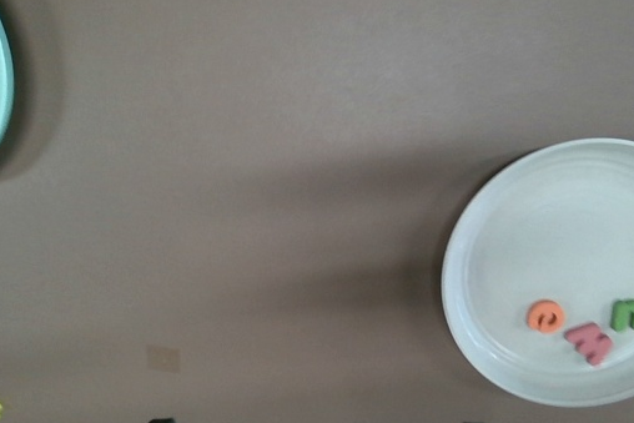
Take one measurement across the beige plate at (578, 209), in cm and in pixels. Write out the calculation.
Actual size ≈ 19.8 cm
Edges: (588, 139), (588, 406)
Apparent size = 406 - 139 = 267 px
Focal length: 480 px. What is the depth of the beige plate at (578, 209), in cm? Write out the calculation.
Depth = focal length × actual size / apparent size = 480 × 19.8 / 267 = 35.6 cm
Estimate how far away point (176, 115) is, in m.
0.360
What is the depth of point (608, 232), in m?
0.349
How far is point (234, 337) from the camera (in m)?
0.406
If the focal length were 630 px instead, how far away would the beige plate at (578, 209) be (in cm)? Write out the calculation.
Depth = focal length × actual size / apparent size = 630 × 19.8 / 267 = 46.7 cm
